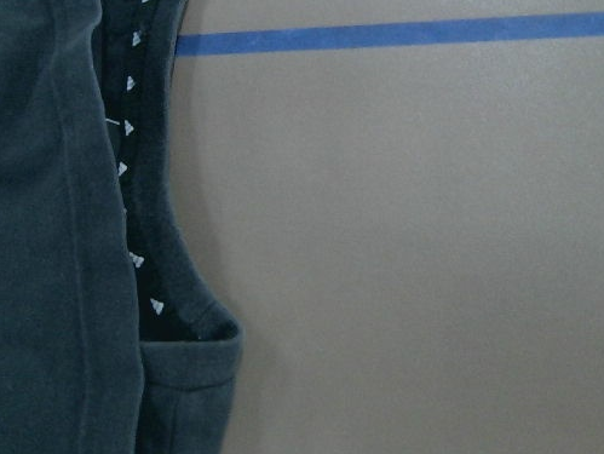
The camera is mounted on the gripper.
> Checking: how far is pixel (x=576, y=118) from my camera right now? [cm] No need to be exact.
Roughly 20 cm from the viewpoint.
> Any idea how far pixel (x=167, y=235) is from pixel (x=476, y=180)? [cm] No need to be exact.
12 cm
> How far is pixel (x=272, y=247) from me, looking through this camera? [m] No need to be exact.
Pixel (x=272, y=247) sits about 0.21 m away.
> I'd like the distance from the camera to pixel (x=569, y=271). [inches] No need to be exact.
The depth is 8 in.
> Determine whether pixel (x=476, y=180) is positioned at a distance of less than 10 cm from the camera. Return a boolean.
False
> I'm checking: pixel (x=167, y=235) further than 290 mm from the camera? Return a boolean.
False
